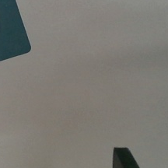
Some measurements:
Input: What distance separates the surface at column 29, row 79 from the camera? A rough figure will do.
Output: 612 mm.
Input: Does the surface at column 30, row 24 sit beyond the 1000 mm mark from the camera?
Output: No.
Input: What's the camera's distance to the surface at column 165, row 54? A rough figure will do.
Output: 634 mm.
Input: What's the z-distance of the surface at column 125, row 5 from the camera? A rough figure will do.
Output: 595 mm.
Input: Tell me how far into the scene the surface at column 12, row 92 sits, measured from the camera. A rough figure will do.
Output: 616 mm.
